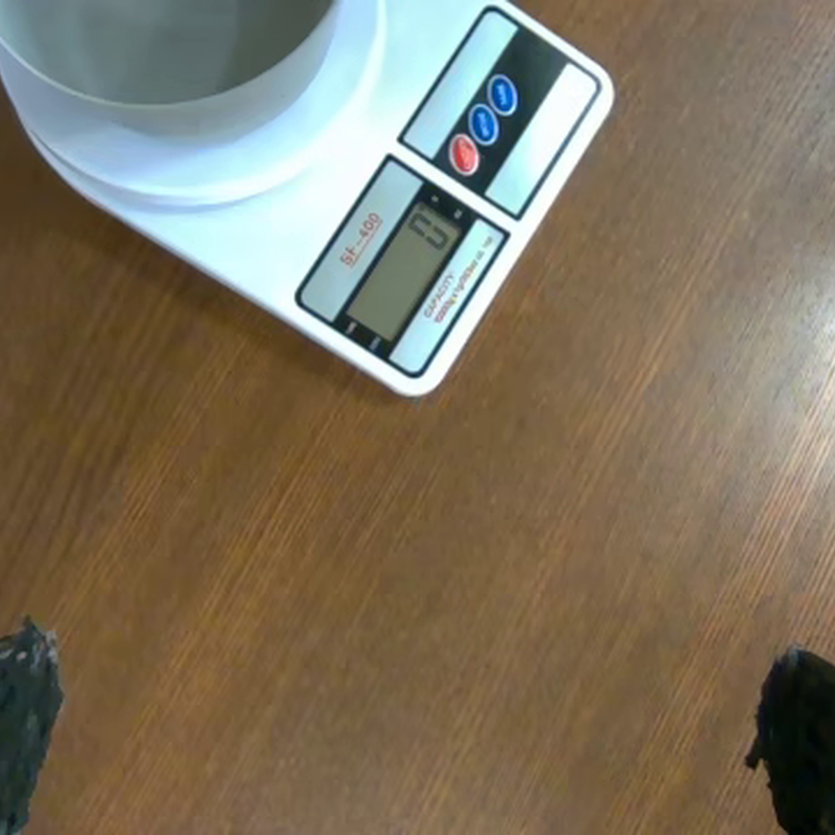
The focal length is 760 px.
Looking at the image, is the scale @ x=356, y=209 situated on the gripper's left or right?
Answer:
Left.
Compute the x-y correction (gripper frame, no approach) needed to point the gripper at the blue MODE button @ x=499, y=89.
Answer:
Right by 31 millimetres, up by 59 millimetres.
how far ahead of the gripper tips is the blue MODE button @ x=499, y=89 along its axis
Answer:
246 millimetres.
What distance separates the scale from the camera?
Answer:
280 millimetres.
